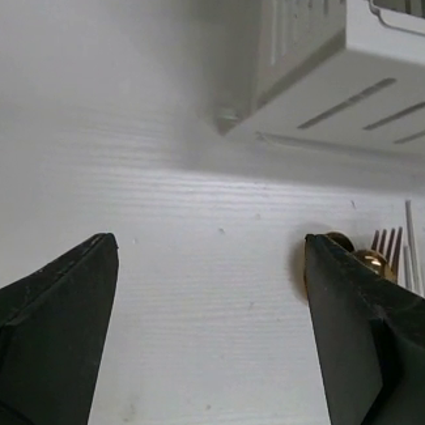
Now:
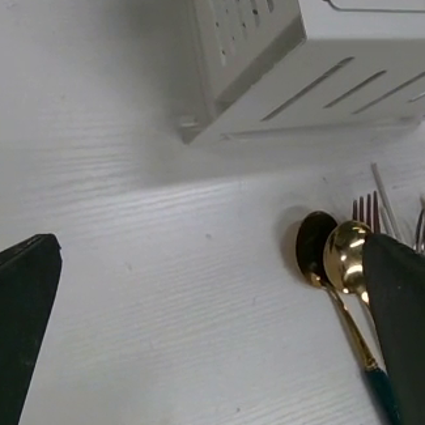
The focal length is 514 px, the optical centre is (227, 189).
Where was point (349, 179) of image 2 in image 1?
[379, 210]
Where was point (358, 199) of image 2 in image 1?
[381, 231]
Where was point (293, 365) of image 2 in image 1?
[275, 379]
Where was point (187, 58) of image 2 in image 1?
[243, 53]
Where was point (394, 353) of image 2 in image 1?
on the gripper
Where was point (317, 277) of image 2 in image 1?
hidden
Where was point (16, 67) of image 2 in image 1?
[77, 26]
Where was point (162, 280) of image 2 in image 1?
[165, 261]
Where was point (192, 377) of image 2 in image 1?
[171, 362]
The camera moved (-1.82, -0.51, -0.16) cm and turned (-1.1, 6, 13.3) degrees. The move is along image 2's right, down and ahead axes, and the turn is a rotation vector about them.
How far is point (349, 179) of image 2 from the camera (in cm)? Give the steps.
Match in image 1: (379, 210)
Lens distortion: small
Without the rotation = (379, 210) rotated by (1.1, -6, -13.3) degrees = (322, 171)
Parallax in x = 322 - 349 = -27 px
Pixels from centre = 322 - 227 = 95 px
Depth = (focal length * move right - pixels from centre * move ahead) / parallax = (514 * (-1.82) - 95 * (-0.16)) / (-27) = (-935.48 - (-15.2)) / (-27) = -920.28 / (-27) = 34.1 cm
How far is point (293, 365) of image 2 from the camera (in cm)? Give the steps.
Match in image 1: (275, 379)
Lens distortion: small
Without the rotation = (275, 379) rotated by (1.1, -6, -13.3) degrees = (262, 357)
Parallax in x = 262 - 293 = -31 px
Pixels from centre = 262 - 227 = 35 px
Depth = (focal length * move right - pixels from centre * move ahead) / parallax = (514 * (-1.82) - 35 * (-0.16)) / (-31) = (-935.48 - (-5.6)) / (-31) = -929.88 / (-31) = 30.0 cm
